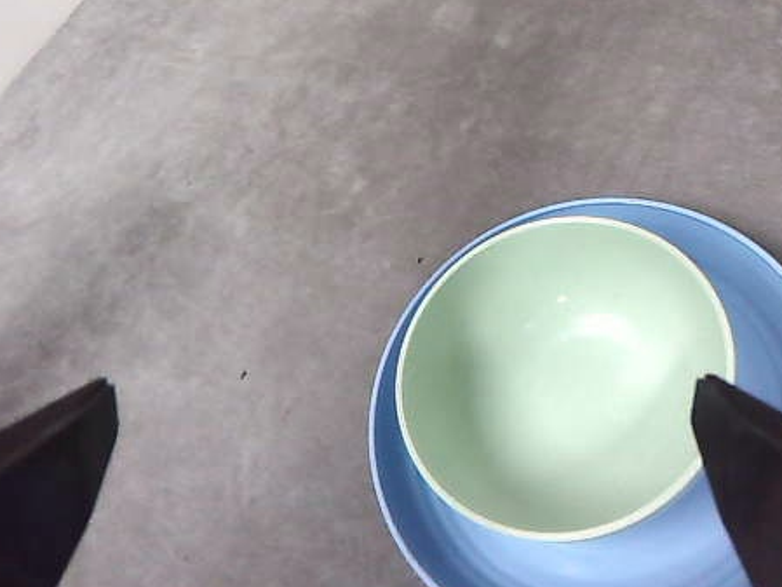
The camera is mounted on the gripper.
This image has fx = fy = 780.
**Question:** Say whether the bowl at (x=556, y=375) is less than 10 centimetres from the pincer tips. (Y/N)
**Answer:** N

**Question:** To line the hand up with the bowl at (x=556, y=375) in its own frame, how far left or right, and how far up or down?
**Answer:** 7.1 centimetres to the right / 13.2 centimetres down

